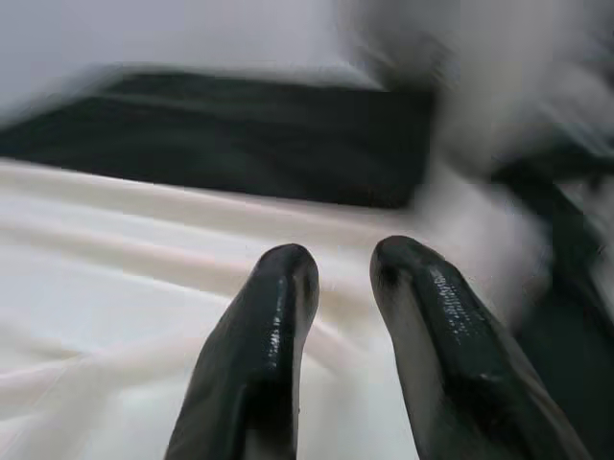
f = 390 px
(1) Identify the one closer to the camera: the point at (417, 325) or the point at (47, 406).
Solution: The point at (417, 325)
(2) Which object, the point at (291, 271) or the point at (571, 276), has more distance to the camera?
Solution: The point at (571, 276)
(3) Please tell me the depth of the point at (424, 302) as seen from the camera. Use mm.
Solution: 66 mm
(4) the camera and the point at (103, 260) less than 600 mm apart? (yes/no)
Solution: Yes
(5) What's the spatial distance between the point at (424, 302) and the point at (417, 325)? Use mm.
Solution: 5 mm
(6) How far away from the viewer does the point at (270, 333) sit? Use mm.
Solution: 61 mm
